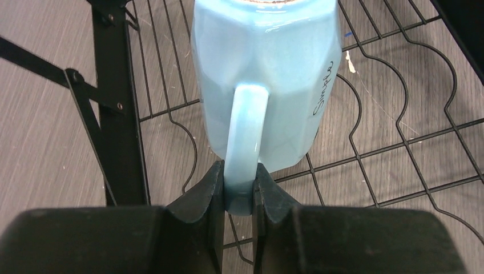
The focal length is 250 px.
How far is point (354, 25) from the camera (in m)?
0.23
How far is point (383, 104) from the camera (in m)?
0.21
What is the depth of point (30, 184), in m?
0.27
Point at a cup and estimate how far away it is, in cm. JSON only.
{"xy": [268, 68], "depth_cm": 10.5}
